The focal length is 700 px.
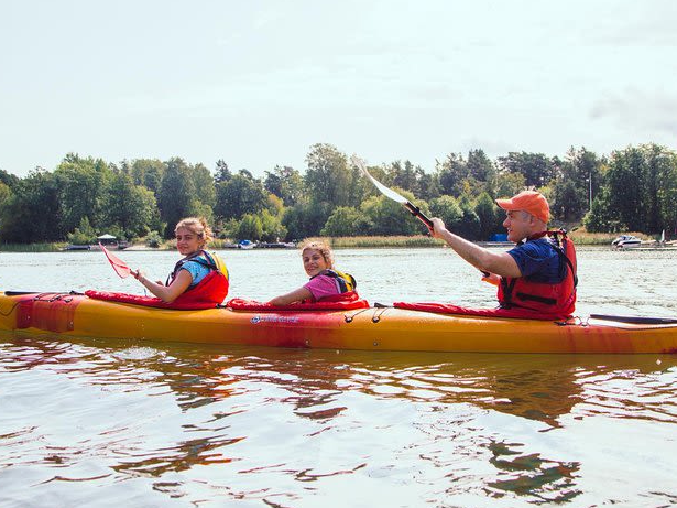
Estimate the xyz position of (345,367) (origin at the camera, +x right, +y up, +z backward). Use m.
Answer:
(0.06, -1.10, -6.75)

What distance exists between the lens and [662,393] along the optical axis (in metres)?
5.43

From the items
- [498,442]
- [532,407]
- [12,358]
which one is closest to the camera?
[498,442]

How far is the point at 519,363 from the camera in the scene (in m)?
6.51

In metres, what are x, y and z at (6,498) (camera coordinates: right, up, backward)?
(-1.72, -1.27, -3.63)

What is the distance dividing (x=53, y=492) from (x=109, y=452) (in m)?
0.61

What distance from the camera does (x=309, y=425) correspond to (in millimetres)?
4766

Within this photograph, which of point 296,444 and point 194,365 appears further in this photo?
point 194,365

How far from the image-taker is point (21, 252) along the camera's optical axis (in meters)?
72.7

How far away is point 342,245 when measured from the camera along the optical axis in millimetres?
69131

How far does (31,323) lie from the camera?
368 inches

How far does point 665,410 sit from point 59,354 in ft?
20.4

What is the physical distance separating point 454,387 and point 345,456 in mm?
1908

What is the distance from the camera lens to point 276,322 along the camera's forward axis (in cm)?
771

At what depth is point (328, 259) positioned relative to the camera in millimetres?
7607

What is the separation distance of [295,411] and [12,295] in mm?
6162

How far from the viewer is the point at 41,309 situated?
30.4ft

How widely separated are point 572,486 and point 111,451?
2708 millimetres

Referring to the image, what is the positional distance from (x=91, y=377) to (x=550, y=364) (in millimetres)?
4292

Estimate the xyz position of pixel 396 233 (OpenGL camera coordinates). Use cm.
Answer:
(648, 232, -7732)

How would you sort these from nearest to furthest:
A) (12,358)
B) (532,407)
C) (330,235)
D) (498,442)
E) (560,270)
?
(498,442) < (532,407) < (560,270) < (12,358) < (330,235)

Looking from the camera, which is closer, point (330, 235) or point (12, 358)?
point (12, 358)

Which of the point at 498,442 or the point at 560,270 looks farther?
the point at 560,270
